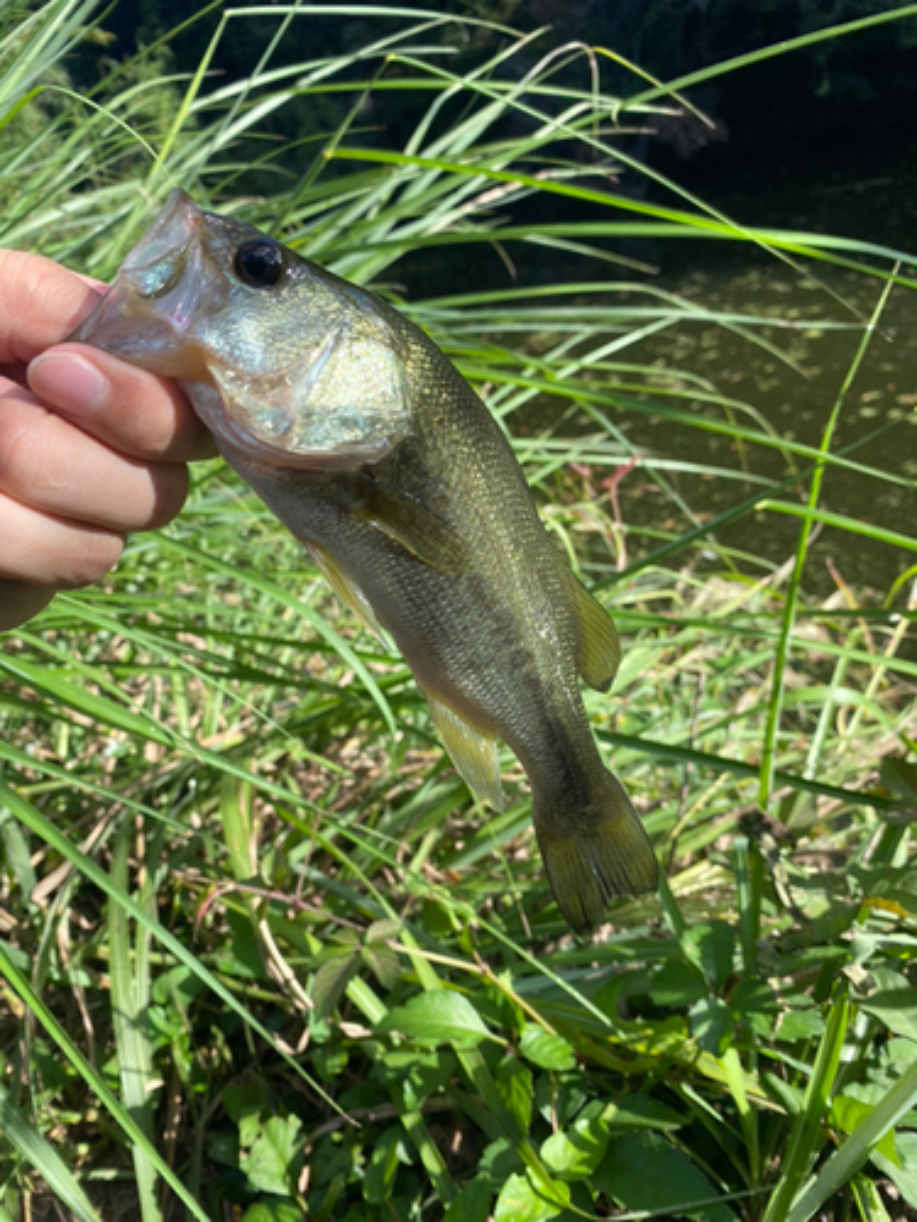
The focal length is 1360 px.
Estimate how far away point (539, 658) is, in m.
0.53
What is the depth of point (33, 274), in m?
0.50
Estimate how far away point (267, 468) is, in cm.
48.3
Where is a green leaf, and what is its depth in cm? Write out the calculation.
Position in the image: (438, 1020)
Edge pixels: (387, 1015), (495, 1037)
Size in the image = √((495 − 387)² + (1037 − 1015)²) = 110 px
Real size ≈ 4.6 cm
Distance = focal length × real size / size in the image = 1360 × 4.6 / 110 = 56.9 cm
